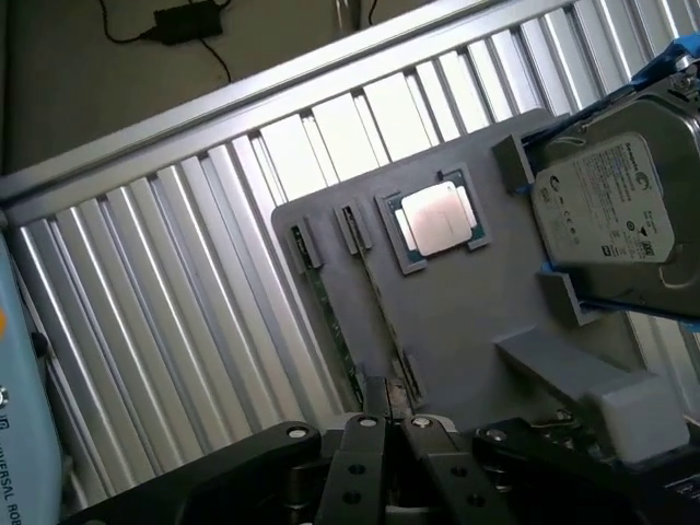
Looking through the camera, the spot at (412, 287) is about 30.1 centimetres away.
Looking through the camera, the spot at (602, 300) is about 25.1 centimetres away.
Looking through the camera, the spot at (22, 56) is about 116.4 centimetres away.
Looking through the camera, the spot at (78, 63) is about 116.0 centimetres away.
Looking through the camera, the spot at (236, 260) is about 31.1 centimetres away.
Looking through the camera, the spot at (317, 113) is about 30.5 centimetres away.
